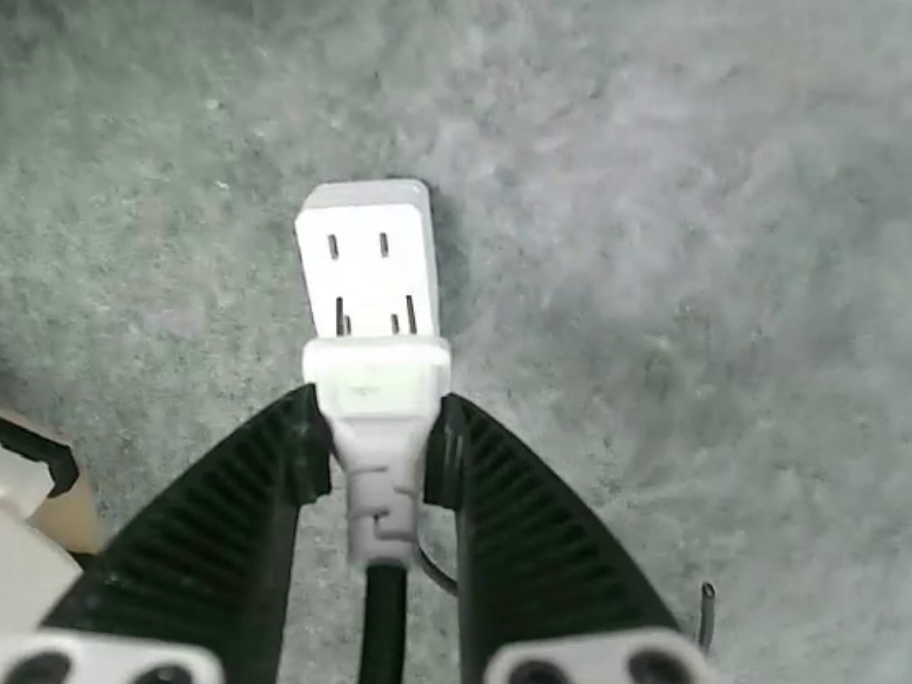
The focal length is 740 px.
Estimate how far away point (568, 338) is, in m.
0.20
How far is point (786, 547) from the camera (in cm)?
23.1
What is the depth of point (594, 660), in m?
0.07
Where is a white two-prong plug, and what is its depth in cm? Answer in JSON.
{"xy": [376, 363], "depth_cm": 11.4}
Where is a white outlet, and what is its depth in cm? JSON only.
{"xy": [364, 232], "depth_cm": 16.9}
